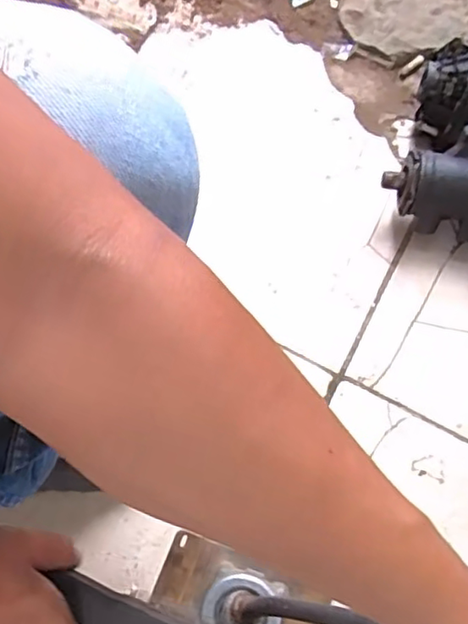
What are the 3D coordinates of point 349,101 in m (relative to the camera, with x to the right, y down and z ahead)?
(0.142, -0.251, 0.771)

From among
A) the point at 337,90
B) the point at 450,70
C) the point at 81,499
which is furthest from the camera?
the point at 337,90

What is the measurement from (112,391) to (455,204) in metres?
0.55

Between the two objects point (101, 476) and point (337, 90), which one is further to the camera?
point (337, 90)

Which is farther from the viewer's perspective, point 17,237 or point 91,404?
point 91,404

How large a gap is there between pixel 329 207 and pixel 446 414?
27.5 centimetres

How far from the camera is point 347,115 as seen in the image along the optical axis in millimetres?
762

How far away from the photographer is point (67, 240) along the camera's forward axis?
0.18 m

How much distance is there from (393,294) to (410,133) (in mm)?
215

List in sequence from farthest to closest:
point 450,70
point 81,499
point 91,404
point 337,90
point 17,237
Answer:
point 337,90 → point 450,70 → point 81,499 → point 91,404 → point 17,237

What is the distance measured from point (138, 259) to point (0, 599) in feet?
0.80

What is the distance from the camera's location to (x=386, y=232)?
70.8 cm

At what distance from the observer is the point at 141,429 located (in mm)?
196

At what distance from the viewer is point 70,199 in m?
0.18

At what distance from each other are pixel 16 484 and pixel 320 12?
0.67m

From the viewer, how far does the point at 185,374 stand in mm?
192

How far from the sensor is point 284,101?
0.78 meters

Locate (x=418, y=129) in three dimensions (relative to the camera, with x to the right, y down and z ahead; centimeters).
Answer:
(22.2, -21.3, 75.4)

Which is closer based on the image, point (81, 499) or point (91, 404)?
point (91, 404)

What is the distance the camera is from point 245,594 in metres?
0.40

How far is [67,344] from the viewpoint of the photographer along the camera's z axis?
0.611ft

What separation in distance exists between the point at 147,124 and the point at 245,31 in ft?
2.07

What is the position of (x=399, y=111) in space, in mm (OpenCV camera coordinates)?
(203, -239, 771)
